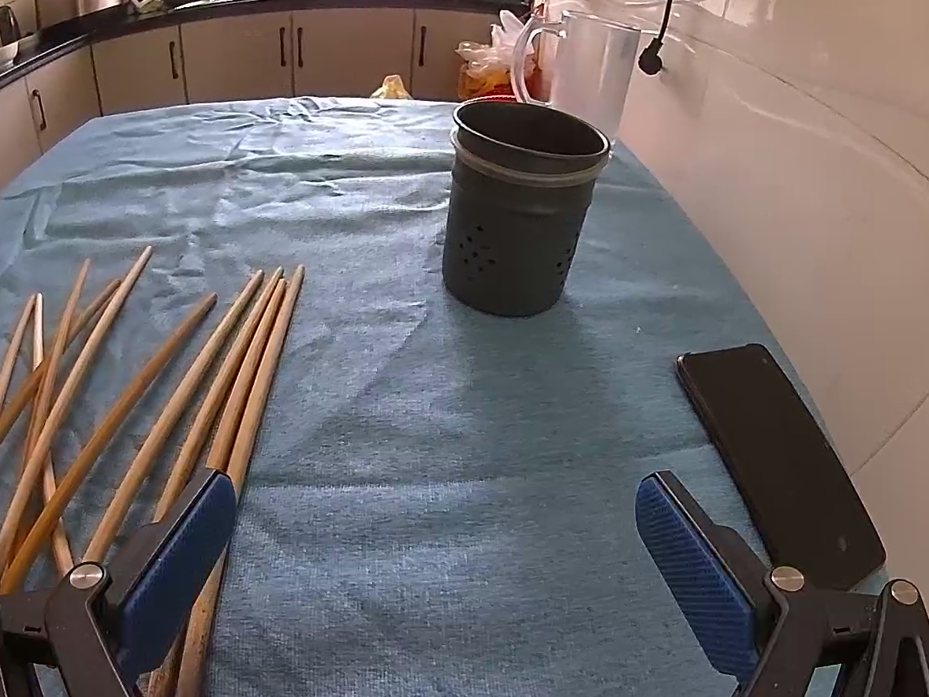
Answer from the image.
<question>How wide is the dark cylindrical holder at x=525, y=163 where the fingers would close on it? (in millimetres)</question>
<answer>70</answer>
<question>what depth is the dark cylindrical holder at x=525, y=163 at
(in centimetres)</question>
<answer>20.6</answer>
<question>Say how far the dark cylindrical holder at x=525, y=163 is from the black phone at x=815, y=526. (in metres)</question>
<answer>0.225</answer>
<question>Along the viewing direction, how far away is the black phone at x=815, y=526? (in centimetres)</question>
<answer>16.7</answer>
